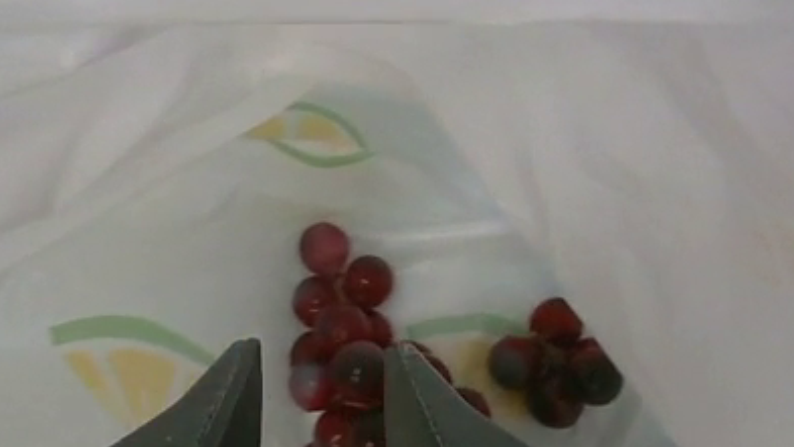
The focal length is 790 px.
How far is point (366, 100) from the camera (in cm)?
35.2
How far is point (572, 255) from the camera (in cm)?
33.2
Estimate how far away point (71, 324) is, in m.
0.325
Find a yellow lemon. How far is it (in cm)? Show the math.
Pixel: (138, 365)
Edges: (86, 388), (160, 325)
Apparent span = √((160 - 86)² + (388 - 325)²) = 97 px
True span ≈ 3.8 cm
Depth = focal length · true span / apparent span = 790 · 3.8 / 97 = 30.9 cm
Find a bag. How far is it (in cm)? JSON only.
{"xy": [29, 81], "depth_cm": 35.7}
